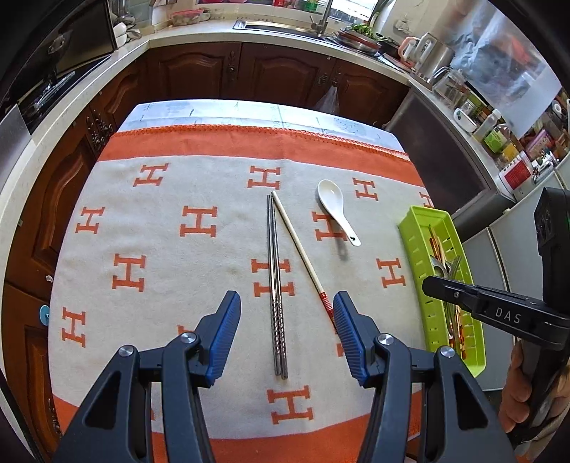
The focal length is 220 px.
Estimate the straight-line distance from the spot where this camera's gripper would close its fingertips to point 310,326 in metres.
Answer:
0.124

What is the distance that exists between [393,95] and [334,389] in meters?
1.116

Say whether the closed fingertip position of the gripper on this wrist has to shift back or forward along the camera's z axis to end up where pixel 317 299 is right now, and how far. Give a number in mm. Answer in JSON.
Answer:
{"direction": "forward", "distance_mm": 120}

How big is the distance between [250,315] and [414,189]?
0.406 m

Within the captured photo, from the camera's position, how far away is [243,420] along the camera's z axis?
0.557ft

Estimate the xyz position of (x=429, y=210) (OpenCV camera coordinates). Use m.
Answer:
(0.248, -0.053, 0.314)

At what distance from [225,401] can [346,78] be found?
1043 mm

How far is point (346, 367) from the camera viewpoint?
21.9 centimetres

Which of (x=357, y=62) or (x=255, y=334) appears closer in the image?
(x=255, y=334)

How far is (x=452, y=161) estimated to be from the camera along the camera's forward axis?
22.75 inches

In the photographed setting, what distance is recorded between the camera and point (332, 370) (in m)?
0.215

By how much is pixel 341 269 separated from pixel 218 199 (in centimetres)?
18.4

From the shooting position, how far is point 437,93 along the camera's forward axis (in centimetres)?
63.9

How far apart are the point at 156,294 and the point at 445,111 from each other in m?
1.043

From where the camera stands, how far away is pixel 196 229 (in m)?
0.255

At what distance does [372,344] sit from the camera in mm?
74

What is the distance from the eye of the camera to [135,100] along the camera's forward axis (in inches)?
19.69

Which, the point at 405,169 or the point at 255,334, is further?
the point at 405,169

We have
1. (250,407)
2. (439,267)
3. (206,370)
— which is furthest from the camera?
(439,267)

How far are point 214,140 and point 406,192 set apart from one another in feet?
1.233

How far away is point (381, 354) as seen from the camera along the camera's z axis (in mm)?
70

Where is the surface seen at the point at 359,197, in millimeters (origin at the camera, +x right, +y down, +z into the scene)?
(124, -73, 342)

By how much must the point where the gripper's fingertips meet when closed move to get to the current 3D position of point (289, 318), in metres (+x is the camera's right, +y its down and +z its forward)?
(0.006, 0.050, 0.103)

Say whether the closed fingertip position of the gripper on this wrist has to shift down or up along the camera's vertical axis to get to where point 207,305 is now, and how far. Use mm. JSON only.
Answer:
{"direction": "down", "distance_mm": 34}

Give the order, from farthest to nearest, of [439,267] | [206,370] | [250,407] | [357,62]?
[357,62]
[439,267]
[250,407]
[206,370]

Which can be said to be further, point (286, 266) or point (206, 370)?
point (286, 266)

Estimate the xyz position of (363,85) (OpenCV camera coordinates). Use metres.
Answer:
(0.346, -0.680, 0.728)
